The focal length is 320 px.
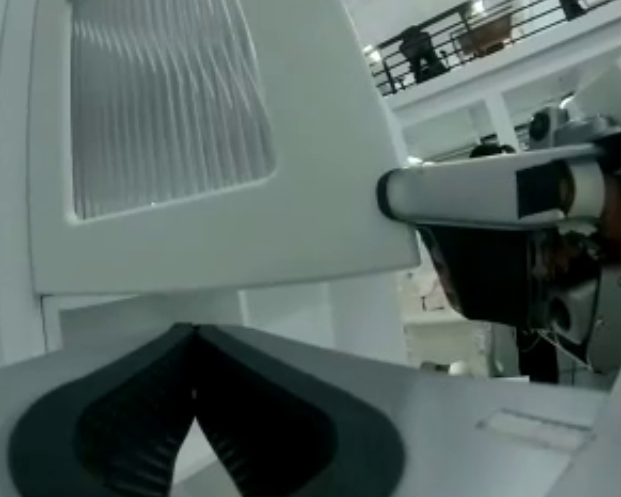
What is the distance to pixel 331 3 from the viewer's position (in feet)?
0.499

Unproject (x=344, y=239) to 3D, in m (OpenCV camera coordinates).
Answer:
(0.017, -0.004, 0.169)

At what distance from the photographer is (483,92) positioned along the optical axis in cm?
390.5

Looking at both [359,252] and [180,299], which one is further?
[180,299]

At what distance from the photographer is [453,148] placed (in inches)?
192.93

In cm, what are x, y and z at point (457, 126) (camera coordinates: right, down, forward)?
(221.2, -162.8, 461.4)

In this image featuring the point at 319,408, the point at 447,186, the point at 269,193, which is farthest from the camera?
the point at 269,193

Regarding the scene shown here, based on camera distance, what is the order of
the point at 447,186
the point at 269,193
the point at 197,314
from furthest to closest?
the point at 197,314, the point at 269,193, the point at 447,186

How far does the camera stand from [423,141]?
15.715 ft

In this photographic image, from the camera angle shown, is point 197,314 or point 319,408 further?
point 197,314

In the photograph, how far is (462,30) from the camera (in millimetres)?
4060

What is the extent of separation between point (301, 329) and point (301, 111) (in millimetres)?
937

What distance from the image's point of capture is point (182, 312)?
0.537 m

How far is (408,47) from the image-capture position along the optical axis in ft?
13.977

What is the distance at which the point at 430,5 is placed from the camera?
427.8cm

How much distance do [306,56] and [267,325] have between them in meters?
0.806

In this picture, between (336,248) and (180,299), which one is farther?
(180,299)

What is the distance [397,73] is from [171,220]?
16.571ft

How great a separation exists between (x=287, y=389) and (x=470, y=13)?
5.680m

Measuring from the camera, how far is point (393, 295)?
1176mm

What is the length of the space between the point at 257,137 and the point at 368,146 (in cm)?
5.9

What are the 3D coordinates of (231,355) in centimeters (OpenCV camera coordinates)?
(-2.1, 3.1, 9.1)

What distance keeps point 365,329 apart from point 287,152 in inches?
43.29
